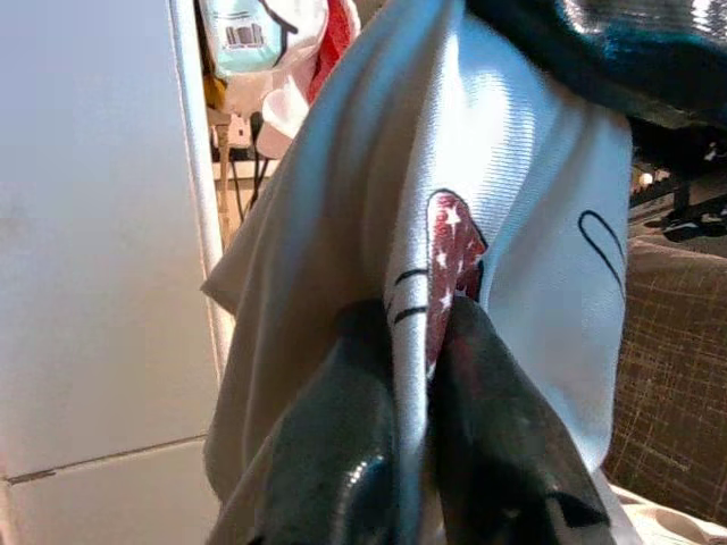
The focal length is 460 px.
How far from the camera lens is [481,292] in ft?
0.313

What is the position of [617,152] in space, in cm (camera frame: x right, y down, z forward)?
(6.0, -2.8, 11.0)

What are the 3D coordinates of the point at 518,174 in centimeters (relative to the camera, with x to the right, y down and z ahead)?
(3.1, -2.0, 9.5)

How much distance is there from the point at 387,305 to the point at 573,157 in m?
0.064

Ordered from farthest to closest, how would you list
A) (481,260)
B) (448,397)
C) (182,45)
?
(182,45), (481,260), (448,397)

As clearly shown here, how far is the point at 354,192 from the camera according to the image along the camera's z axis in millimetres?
90

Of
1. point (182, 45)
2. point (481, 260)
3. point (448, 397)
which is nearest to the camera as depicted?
point (448, 397)

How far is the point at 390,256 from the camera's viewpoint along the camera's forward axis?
0.245 feet

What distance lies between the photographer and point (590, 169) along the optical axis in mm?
107

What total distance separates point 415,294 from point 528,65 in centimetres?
5.9

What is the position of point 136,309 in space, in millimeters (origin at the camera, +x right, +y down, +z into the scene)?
(-142, 23, 284)

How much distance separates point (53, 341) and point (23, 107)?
132 mm

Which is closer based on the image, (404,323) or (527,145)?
(404,323)

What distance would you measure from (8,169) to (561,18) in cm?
27.0

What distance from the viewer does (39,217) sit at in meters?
0.250

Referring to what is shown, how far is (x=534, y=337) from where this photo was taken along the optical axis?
0.368 feet

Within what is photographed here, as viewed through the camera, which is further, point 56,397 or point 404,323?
point 56,397

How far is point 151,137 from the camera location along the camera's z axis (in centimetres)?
25.3

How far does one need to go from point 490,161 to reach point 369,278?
0.032 m

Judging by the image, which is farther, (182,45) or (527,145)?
(182,45)

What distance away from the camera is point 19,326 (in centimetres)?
26.5

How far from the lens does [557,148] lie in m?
0.103

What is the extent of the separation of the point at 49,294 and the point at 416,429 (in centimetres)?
27.7
